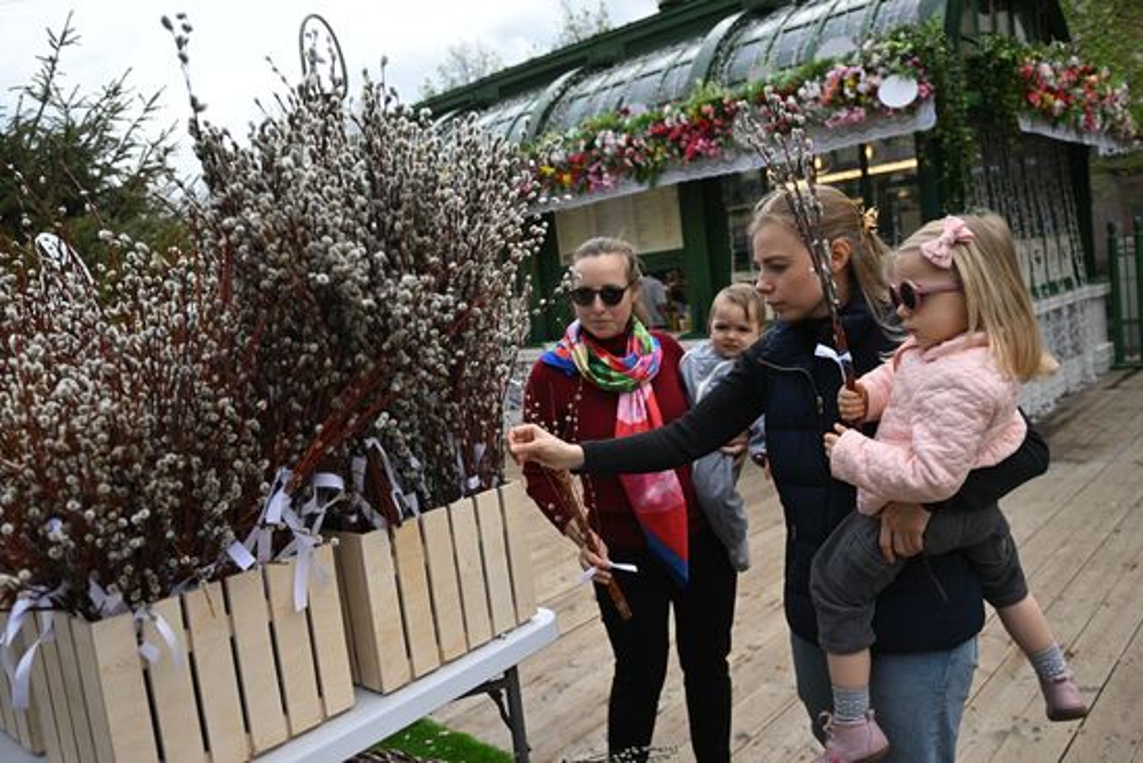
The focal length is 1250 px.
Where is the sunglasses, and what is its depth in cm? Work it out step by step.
Position in the image: (917, 292)
Opposite edges: (890, 298), (963, 285)
Span in pixels = sqrt((963 - 890)^2 + (298 - 285)^2) = 74 px
Physical span ≈ 12.9 cm
Depth = focal length * physical span / span in pixels = 1250 * 12.9 / 74 = 217.9 cm
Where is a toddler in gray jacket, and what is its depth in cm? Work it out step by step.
Position in the image: (699, 383)
Opposite edges: (728, 287), (730, 562)
Span in pixels = sqrt((730 - 728)^2 + (562 - 287)^2) = 275 px
Physical span ≈ 69.2 cm
Depth = focal length * physical span / span in pixels = 1250 * 69.2 / 275 = 314.5 cm
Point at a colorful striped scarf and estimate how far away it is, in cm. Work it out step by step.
Position in the image: (634, 421)
Opposite edges: (576, 321), (684, 585)
Span in pixels = sqrt((684 - 576)^2 + (585 - 321)^2) = 285 px
Physical span ≈ 67.0 cm
Depth = focal length * physical span / span in pixels = 1250 * 67.0 / 285 = 293.9 cm
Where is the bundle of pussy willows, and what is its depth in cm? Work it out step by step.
Position in the image: (375, 290)
Opposite edges: (312, 77), (420, 506)
Span in pixels = sqrt((420 - 312)^2 + (506 - 77)^2) = 442 px
Physical span ≈ 70.1 cm
Depth = focal length * physical span / span in pixels = 1250 * 70.1 / 442 = 198.2 cm
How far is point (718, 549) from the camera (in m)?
3.018
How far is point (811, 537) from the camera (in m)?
2.347
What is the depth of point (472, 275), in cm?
209.5
